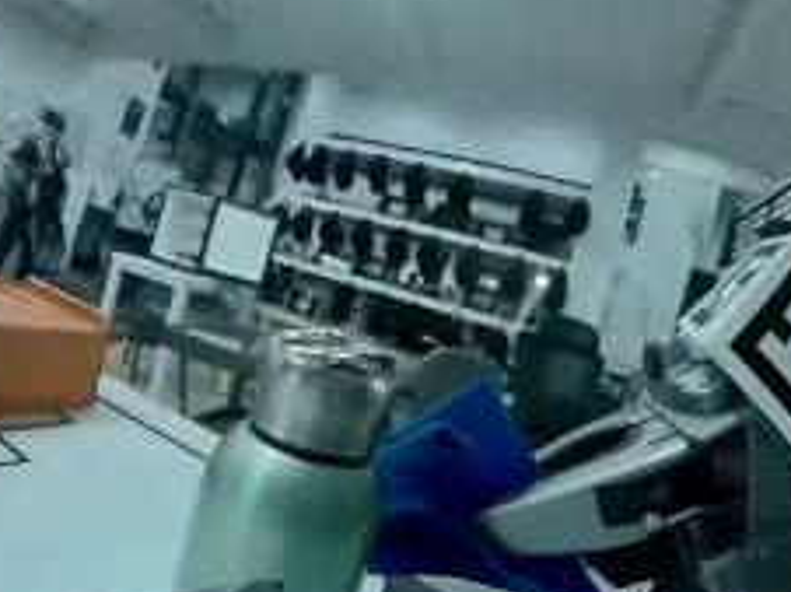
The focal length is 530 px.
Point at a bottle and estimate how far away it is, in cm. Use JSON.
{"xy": [288, 492], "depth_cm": 18.1}
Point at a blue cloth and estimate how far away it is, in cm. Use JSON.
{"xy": [460, 460], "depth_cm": 21.9}
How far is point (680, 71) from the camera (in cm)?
281.3
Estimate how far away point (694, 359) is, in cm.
21.7
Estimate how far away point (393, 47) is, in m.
3.811
